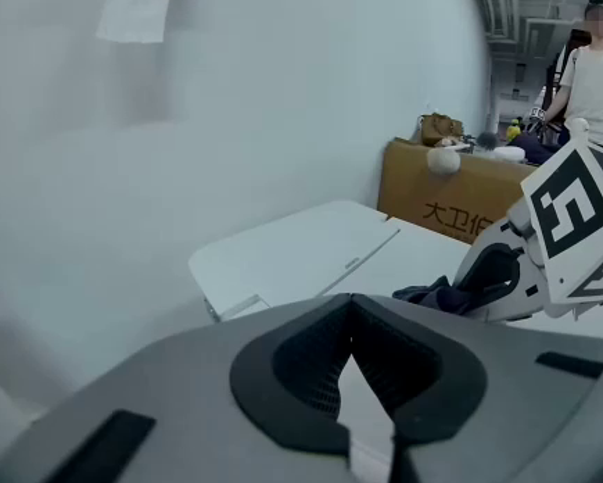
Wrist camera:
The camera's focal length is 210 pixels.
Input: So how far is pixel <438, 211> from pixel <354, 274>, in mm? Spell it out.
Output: Five hundred fifty-four millimetres
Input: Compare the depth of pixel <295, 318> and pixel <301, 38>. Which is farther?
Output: Pixel <301, 38>
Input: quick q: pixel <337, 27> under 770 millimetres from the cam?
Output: Yes
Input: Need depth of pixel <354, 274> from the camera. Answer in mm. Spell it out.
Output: Two hundred ninety millimetres
